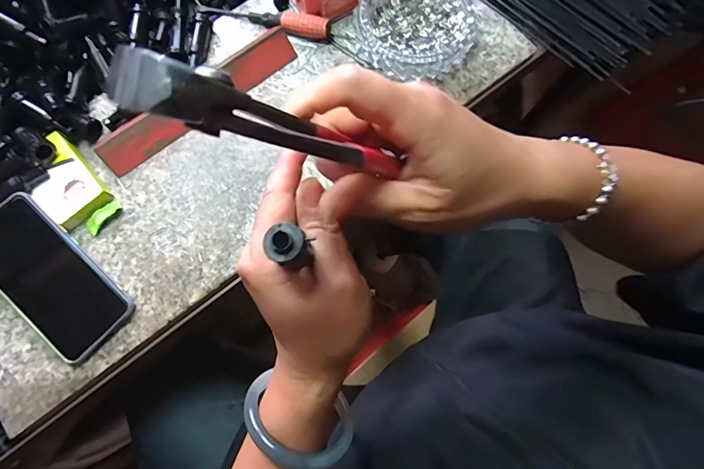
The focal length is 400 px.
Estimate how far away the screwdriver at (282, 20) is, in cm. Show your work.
Edge pixels: (197, 7), (330, 37)
Physical span across the line of sight ≈ 14.9 cm
Span in the image = sqrt((330 - 197)^2 + (37 - 7)^2) = 136 px
Distance from the camera = focal length * physical span / span in the image = 400 * 14.9 / 136 = 43.8 cm
